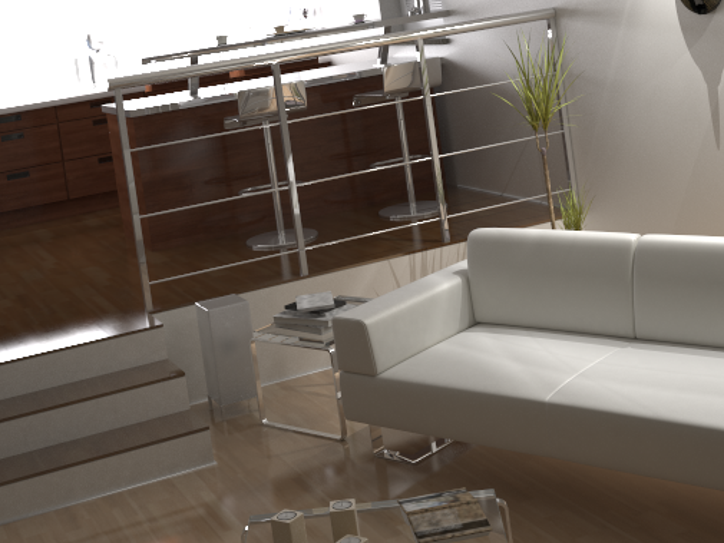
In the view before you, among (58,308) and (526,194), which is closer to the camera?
(58,308)

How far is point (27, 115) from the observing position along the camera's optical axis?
321 inches

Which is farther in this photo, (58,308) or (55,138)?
(55,138)

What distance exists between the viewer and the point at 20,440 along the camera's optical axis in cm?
499

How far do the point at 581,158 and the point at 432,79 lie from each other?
0.95 meters

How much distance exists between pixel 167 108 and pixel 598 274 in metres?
3.00

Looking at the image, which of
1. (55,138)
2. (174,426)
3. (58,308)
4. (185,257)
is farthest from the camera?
(55,138)

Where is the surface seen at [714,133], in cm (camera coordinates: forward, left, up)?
(545, -150, 59)

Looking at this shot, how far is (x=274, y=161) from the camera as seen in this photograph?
6701mm

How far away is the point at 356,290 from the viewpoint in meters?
6.05

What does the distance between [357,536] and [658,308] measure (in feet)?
5.38

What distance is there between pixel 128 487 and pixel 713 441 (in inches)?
87.1

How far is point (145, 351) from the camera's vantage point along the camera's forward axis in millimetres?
5405

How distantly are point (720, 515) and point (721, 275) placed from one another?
0.76 metres

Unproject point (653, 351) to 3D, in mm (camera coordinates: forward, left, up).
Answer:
(4456, -982, -257)

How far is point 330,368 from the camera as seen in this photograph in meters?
6.04

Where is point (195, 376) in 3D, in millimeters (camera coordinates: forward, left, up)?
(5786, 748, -460)

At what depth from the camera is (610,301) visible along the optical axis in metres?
4.65

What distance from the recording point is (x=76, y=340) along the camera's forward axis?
533 cm

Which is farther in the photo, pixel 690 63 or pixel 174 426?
pixel 690 63

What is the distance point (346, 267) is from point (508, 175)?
1492mm

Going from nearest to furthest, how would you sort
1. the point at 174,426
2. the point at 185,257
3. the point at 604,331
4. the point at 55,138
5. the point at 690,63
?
the point at 604,331
the point at 174,426
the point at 690,63
the point at 185,257
the point at 55,138

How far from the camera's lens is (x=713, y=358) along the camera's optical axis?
14.1 feet
